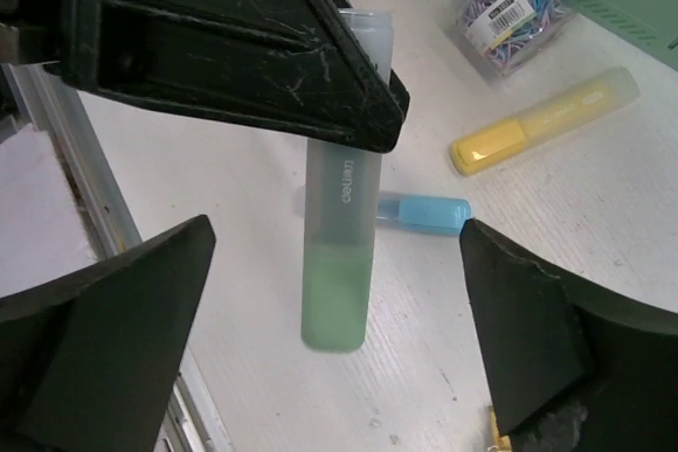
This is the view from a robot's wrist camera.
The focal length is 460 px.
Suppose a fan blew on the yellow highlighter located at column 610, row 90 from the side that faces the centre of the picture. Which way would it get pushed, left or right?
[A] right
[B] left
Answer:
A
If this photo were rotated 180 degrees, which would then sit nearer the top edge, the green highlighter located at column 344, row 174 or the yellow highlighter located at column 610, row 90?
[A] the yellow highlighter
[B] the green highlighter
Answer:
B
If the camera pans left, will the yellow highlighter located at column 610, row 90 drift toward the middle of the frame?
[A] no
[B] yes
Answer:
A
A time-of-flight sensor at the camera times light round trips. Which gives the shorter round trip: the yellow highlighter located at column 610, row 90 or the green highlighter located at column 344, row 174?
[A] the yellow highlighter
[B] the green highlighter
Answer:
B
